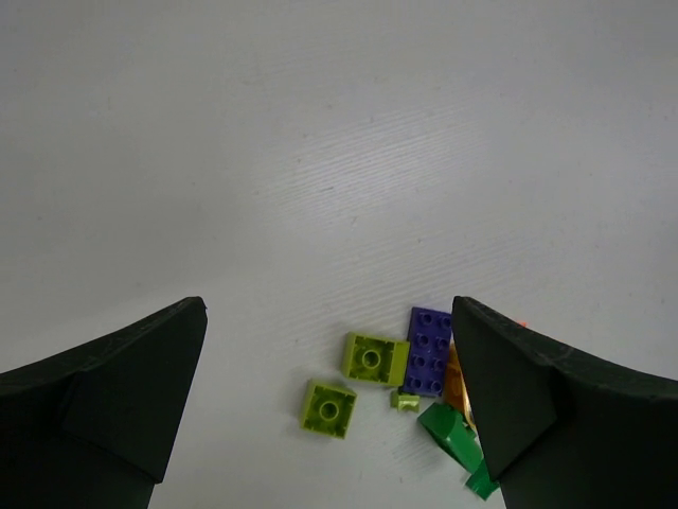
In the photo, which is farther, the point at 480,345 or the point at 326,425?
the point at 326,425

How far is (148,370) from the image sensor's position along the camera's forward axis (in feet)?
0.356

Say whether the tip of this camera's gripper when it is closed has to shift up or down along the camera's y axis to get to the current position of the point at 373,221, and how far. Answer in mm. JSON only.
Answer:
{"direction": "up", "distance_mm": 46}

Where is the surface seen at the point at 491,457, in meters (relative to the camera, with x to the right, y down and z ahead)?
(0.041, 0.054, 0.114)

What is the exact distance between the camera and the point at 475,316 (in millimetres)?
125

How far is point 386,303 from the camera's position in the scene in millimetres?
316

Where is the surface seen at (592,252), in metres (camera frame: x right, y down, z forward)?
(0.218, -0.007, 0.357)

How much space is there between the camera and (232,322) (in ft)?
0.960

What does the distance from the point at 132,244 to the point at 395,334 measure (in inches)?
7.84

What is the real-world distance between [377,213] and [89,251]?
0.670 ft

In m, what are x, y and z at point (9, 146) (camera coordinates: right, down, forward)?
(-0.220, -0.075, 0.271)

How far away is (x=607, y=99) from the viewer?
1.219 ft

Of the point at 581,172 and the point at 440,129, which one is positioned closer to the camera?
the point at 440,129

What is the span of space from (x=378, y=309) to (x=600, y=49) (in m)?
0.315

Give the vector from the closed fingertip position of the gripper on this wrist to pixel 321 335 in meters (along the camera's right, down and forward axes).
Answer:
(-0.009, 0.039, 0.155)

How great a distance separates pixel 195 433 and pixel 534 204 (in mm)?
318

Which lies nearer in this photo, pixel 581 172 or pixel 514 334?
pixel 514 334

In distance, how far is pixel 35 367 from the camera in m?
0.087

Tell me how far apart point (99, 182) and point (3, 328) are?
0.363 ft

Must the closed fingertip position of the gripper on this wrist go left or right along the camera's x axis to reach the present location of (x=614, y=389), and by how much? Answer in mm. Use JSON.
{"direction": "right", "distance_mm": 49}

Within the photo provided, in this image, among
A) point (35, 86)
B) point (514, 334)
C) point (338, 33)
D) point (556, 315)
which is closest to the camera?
point (514, 334)

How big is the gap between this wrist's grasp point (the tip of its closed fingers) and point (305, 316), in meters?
0.157

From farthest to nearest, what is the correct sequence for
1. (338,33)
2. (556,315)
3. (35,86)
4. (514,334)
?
1. (556,315)
2. (338,33)
3. (35,86)
4. (514,334)

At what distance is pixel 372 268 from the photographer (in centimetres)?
31.6

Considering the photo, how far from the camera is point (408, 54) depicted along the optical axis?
1.097ft

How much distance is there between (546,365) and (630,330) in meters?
0.350

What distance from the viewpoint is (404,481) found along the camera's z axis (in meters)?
0.310
